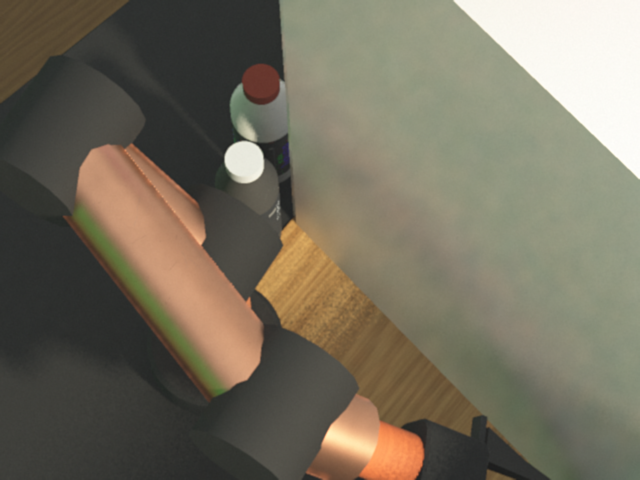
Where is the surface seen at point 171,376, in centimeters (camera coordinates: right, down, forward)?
(-12.0, 11.0, 197.1)

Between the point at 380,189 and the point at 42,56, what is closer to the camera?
the point at 380,189

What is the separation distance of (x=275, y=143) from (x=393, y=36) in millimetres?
459

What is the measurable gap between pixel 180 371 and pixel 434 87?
0.504m

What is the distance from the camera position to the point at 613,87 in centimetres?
139.9

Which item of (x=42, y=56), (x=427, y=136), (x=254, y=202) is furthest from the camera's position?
(x=42, y=56)

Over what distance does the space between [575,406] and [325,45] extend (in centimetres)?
32.8

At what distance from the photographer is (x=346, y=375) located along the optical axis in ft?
5.608

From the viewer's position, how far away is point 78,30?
10.375 ft

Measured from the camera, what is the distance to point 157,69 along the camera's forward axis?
6.934 ft

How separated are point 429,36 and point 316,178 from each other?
430mm

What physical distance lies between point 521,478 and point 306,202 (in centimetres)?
29.6

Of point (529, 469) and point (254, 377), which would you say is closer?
point (254, 377)

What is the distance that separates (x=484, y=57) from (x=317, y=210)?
545mm

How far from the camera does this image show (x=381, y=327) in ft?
6.629

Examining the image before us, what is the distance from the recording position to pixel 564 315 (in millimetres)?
1650

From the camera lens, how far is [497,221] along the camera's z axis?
1.629 meters

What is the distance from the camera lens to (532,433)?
191.0cm

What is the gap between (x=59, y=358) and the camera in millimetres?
2017

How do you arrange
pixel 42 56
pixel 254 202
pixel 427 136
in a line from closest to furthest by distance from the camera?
pixel 427 136
pixel 254 202
pixel 42 56

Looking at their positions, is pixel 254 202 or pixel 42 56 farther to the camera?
pixel 42 56

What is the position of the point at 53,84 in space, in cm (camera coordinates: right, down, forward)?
(-18.9, -11.1, 173.7)

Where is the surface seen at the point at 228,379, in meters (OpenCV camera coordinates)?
(-0.064, 0.097, 1.701)
